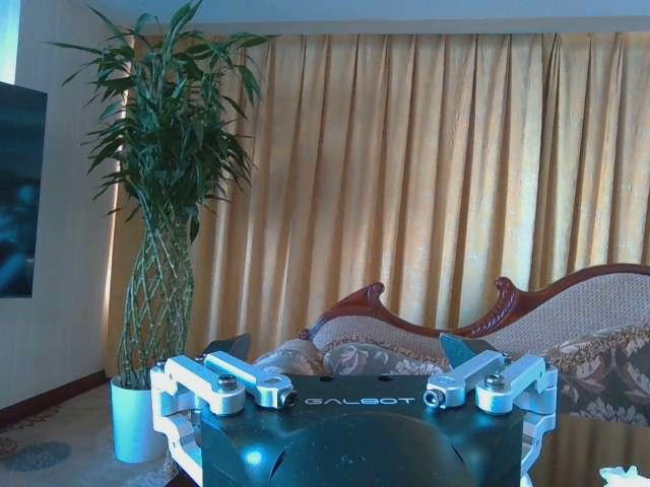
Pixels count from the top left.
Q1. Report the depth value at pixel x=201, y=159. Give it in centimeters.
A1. The distance from the camera to pixel x=201, y=159 is 182.2 centimeters.

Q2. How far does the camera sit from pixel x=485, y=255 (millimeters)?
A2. The camera is separated from pixel x=485, y=255 by 2277 millimeters.

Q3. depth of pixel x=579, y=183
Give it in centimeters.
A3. The camera sees pixel x=579, y=183 at a depth of 224.5 centimeters.

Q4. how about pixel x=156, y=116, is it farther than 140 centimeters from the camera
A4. yes

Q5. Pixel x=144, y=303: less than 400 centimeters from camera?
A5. yes

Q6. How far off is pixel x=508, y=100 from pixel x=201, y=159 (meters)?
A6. From pixel x=201, y=159 to pixel x=508, y=100 it is 1.739 meters.

